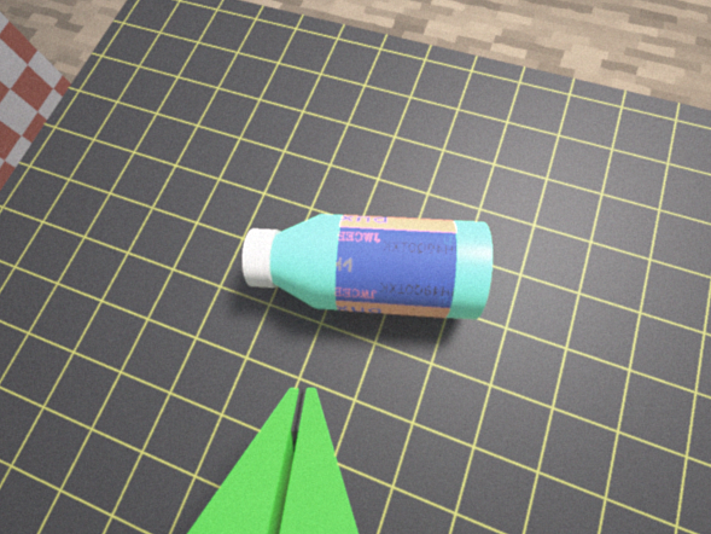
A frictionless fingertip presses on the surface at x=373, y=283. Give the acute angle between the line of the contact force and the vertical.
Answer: About 39°.
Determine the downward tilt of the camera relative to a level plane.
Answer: About 71°.
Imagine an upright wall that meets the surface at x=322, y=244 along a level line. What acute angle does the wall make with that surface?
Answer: About 89°.
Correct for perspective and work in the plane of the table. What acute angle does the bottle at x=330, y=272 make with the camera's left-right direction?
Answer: About 5°.
